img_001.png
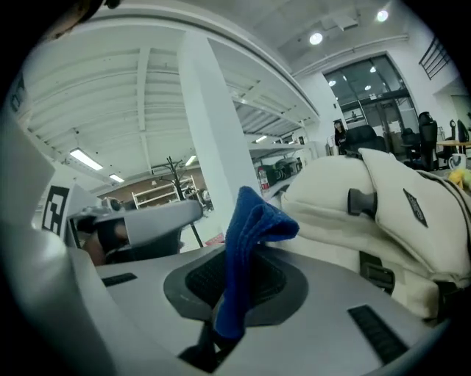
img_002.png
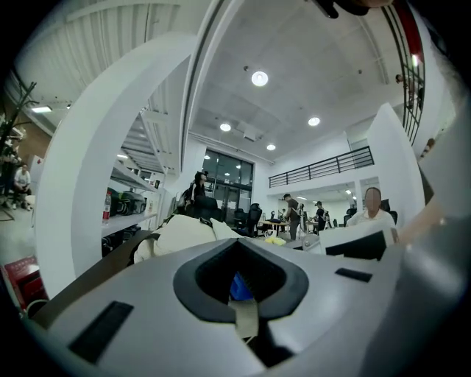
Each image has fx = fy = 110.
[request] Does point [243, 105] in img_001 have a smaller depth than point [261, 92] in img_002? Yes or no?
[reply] Yes.
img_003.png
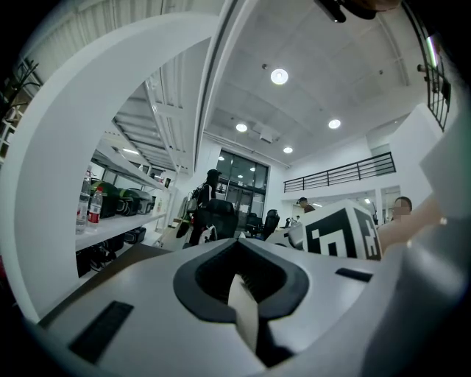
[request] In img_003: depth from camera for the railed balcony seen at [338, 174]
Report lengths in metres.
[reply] Around 4.07 m.
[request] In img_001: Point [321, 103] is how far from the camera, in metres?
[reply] Around 3.39 m.
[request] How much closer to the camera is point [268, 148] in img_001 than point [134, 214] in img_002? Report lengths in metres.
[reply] 0.19 m.
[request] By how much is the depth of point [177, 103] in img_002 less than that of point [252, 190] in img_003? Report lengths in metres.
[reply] 5.33 m.
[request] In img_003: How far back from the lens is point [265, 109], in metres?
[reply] Around 4.60 m.
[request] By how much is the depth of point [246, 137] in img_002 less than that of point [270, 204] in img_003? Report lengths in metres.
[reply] 1.10 m.
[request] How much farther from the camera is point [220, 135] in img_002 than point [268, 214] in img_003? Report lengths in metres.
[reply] 4.22 m.
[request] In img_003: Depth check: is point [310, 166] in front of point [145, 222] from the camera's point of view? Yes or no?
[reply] No.
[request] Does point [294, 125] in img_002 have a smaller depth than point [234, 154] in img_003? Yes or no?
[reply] Yes.
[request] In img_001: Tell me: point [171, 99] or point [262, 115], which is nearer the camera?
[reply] Point [262, 115].
